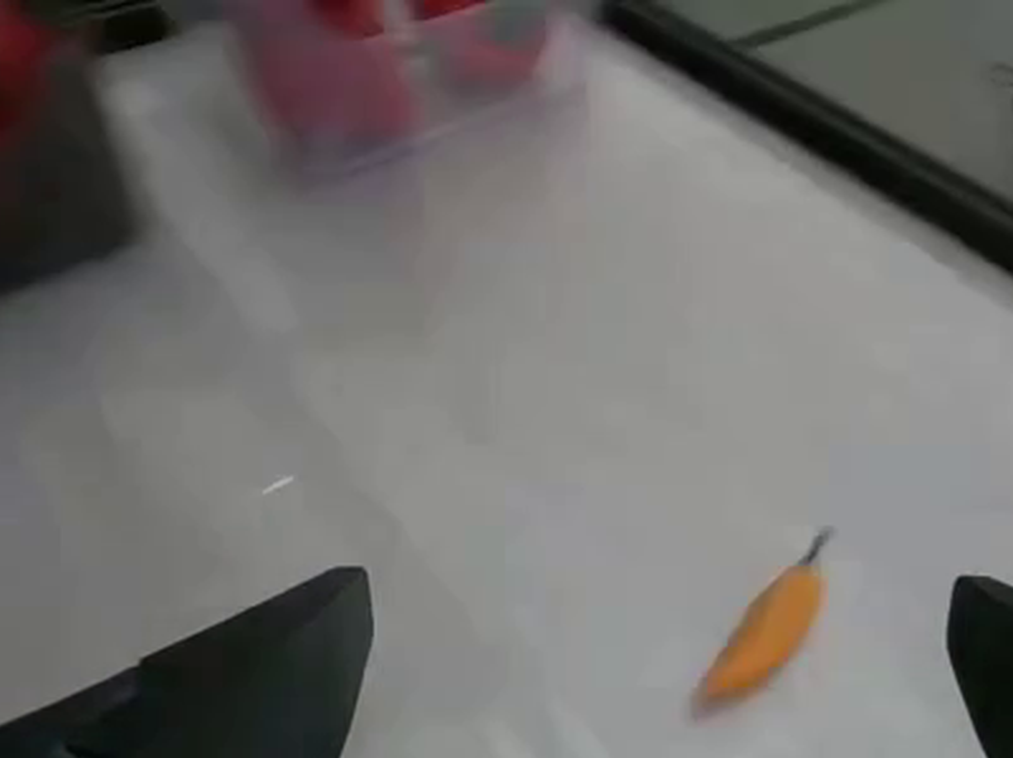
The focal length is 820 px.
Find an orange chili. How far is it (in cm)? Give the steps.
Location: (761, 627)
Endpoints: (746, 609), (800, 645)
Apparent size = √((800 - 746)² + (645 - 609)²) = 65 px
True size ≈ 1.8 cm
Distance = focal length × true size / apparent size = 820 × 1.8 / 65 = 22.7 cm
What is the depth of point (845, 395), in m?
0.30
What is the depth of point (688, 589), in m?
0.25
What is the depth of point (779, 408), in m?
0.30
